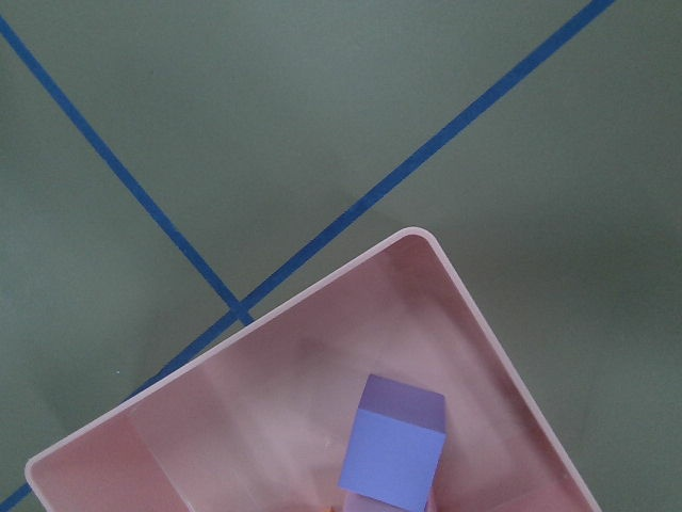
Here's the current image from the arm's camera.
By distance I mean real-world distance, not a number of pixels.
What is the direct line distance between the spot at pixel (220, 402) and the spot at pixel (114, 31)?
316mm or so.
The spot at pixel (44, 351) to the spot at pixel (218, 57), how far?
307mm
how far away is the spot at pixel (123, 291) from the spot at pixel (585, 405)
Close to 386mm.
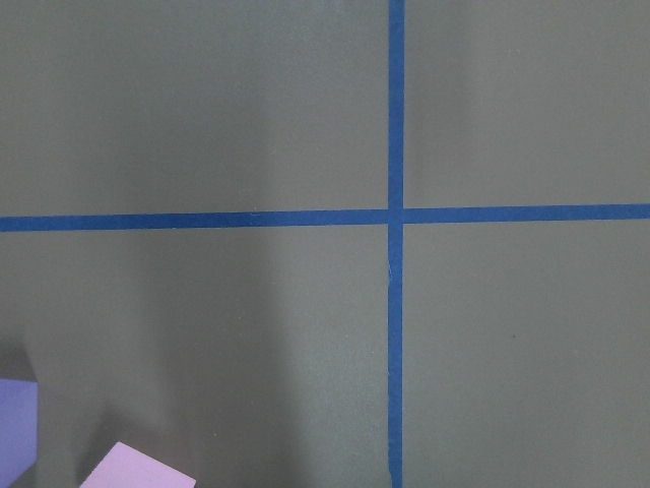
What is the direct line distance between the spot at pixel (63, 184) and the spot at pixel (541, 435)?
377mm or so.
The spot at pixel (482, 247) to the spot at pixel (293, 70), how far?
173mm
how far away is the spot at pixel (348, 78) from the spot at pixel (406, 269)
Close to 133mm.
